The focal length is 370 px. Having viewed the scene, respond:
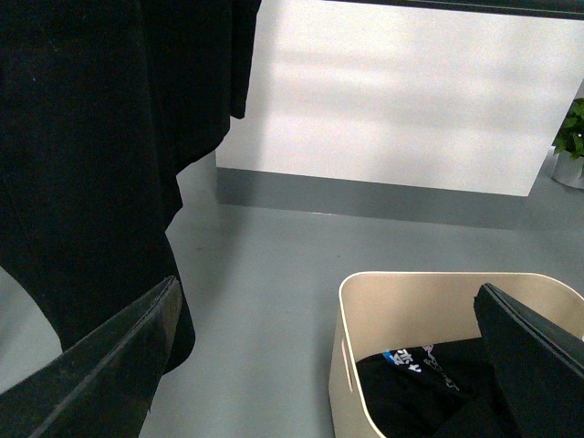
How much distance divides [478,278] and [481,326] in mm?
496

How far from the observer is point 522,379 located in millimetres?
81

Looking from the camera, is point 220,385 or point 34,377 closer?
point 34,377

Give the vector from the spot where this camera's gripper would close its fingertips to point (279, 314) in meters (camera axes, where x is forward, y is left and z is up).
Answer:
(0.613, 0.033, -0.158)

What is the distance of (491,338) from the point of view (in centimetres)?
9.2

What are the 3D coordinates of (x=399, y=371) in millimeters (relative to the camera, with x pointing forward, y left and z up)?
(555, -165, -226)

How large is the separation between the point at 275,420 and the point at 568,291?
47.5 cm

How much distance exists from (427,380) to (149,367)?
1.791ft

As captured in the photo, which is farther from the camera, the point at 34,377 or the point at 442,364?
the point at 442,364

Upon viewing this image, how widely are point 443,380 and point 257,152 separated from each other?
0.697 metres

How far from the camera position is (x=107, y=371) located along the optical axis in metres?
0.067

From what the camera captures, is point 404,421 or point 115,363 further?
point 404,421

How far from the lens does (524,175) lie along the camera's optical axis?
981 mm

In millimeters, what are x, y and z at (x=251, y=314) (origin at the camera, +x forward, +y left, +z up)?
(712, 78, -175)

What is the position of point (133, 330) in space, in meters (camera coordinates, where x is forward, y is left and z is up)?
(0.076, 0.033, -0.022)

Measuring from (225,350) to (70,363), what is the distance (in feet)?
1.999

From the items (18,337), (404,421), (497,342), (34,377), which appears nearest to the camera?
(34,377)

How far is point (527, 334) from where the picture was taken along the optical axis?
3.09 inches

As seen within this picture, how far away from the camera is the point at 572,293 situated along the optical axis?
530 mm

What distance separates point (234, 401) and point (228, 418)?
0.087 feet

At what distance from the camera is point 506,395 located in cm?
8.5

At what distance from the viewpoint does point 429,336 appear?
0.585 m

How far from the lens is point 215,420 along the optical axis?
0.534 m

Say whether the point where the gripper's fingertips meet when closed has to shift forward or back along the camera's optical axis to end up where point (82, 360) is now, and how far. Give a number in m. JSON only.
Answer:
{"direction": "back", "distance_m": 0.035}

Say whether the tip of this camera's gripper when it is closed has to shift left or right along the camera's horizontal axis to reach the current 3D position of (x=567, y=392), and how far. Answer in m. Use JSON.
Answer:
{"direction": "right", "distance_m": 0.043}

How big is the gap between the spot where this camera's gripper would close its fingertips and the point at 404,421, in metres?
0.486

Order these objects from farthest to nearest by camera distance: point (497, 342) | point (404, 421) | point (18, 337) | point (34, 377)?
point (18, 337)
point (404, 421)
point (497, 342)
point (34, 377)
